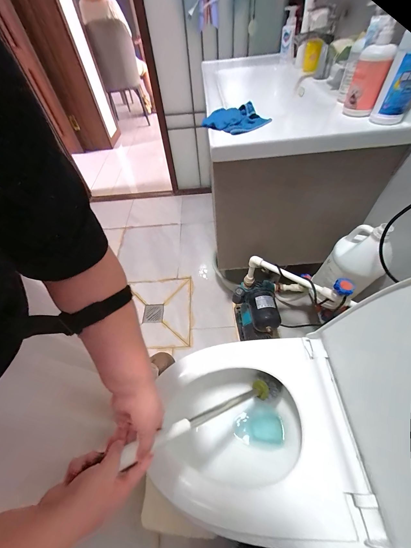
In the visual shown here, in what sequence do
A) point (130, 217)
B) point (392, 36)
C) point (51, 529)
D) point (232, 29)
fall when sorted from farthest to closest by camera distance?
point (130, 217), point (232, 29), point (392, 36), point (51, 529)

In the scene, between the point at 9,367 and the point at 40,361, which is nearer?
the point at 9,367

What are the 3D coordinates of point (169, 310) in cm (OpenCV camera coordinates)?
(-19.4, 19.6, 119.1)

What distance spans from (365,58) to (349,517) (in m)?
0.991

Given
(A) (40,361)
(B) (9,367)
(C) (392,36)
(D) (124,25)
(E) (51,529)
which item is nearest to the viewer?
(E) (51,529)

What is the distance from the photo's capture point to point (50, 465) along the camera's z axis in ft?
1.389

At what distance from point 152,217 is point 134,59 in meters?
1.691

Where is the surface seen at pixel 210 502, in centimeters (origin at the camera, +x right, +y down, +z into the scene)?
(1.0, 44.9, 43.3)

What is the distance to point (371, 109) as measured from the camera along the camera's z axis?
567 millimetres

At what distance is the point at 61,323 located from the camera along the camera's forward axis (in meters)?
0.376

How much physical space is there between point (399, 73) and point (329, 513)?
0.912m

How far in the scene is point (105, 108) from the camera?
7.216 feet

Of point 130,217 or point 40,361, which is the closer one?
point 40,361

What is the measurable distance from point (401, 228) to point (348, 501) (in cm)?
58.0

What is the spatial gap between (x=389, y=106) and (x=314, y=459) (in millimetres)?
815

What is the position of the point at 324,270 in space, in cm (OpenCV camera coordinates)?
(38.2, -1.0, 70.7)

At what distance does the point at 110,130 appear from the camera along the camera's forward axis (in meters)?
2.281

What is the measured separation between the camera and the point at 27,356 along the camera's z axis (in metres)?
0.365

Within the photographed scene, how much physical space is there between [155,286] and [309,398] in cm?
98.8

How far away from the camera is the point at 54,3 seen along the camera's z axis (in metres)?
1.559

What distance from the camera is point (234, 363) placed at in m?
0.579

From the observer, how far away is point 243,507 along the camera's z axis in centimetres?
42.3

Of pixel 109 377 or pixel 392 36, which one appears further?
pixel 392 36
